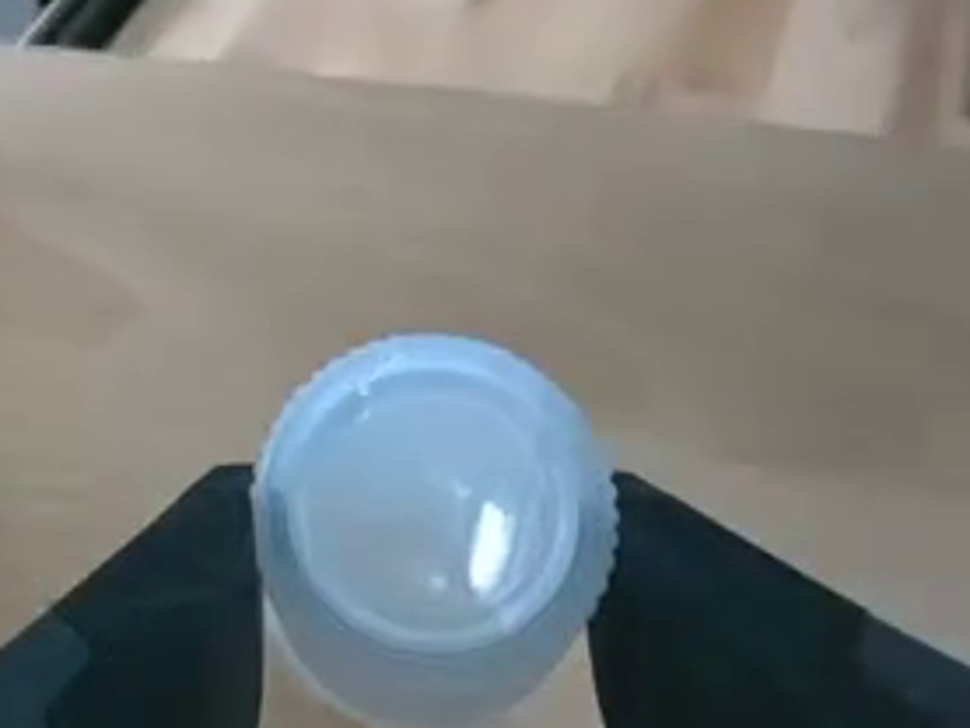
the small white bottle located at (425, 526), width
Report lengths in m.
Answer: 0.032 m
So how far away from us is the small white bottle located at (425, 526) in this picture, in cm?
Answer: 9.6 cm
